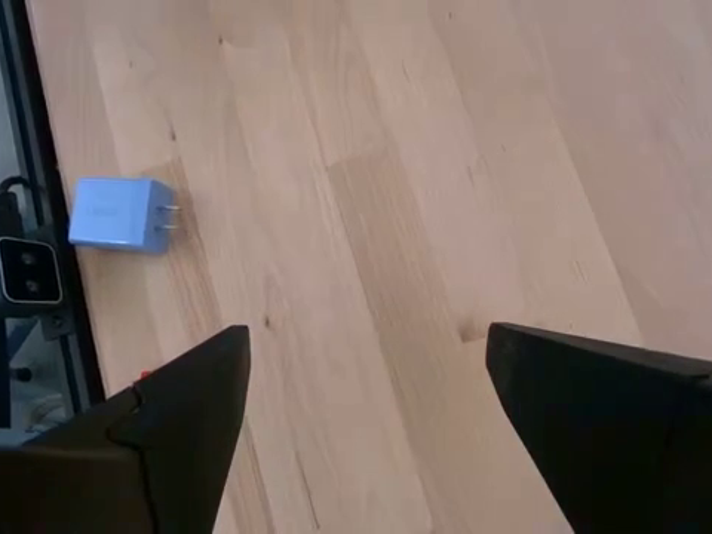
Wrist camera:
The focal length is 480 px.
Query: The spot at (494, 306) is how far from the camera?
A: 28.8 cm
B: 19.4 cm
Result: A
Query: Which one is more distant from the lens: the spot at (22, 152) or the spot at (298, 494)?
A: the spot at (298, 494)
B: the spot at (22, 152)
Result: B
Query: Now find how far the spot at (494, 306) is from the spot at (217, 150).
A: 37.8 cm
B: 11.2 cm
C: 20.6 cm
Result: C
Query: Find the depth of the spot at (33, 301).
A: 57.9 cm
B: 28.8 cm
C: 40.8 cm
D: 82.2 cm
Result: B
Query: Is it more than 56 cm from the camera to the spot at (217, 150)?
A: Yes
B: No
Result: B
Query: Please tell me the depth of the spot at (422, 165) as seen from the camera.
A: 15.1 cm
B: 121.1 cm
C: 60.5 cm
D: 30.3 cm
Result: D
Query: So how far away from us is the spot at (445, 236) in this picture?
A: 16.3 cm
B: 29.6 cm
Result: B
